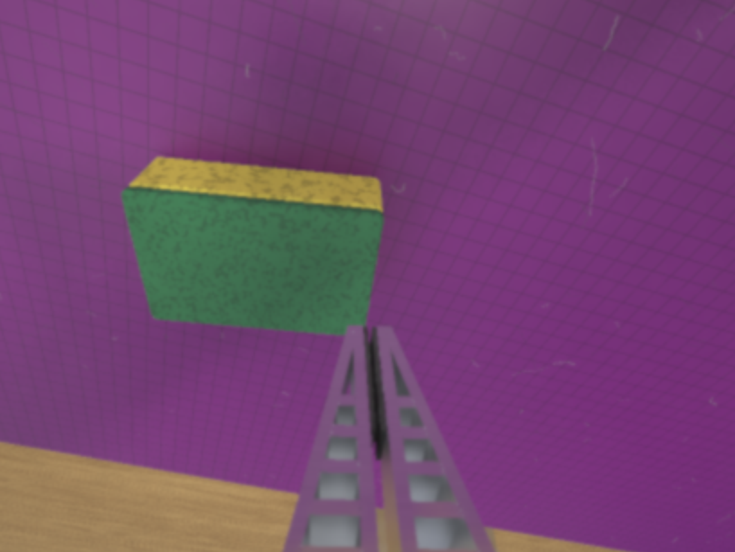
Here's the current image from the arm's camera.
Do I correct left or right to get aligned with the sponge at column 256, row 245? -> left
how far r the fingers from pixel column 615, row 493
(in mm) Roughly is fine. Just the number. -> 389
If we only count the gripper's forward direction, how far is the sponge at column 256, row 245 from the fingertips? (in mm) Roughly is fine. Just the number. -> 80
